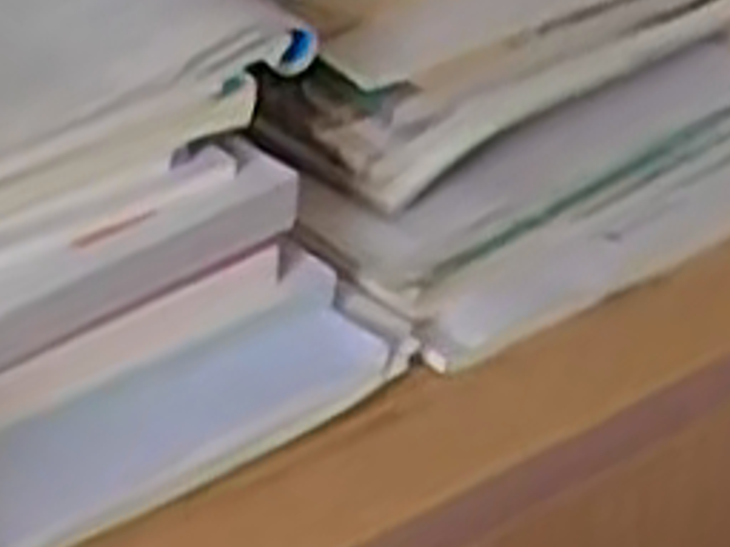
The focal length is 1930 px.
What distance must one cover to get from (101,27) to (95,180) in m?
0.083

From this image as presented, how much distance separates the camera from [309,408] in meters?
0.625

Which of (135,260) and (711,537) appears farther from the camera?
(711,537)

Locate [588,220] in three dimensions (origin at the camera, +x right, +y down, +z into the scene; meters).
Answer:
(0.078, -0.019, 0.691)

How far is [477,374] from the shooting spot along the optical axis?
0.654 m

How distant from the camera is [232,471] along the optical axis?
23.88 inches

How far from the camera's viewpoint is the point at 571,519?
639 millimetres

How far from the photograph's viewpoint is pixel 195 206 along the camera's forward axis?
62.0cm

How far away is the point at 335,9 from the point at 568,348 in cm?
14.5

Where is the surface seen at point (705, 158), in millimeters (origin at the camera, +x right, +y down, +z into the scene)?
(121, -42, 707)

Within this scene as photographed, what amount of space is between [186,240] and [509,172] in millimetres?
124

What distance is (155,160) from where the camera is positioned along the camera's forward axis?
24.33 inches

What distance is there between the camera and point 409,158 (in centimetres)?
68.0

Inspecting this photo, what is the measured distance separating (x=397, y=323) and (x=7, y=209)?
139 millimetres

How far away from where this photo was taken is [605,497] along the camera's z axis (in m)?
0.642

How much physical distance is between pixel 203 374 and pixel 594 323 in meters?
0.147

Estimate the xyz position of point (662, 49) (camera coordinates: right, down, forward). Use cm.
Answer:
(10.6, -8.1, 70.7)

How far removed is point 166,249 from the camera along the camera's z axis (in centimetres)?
61.4

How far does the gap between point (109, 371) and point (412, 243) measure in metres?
0.126

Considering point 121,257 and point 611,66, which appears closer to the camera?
point 121,257
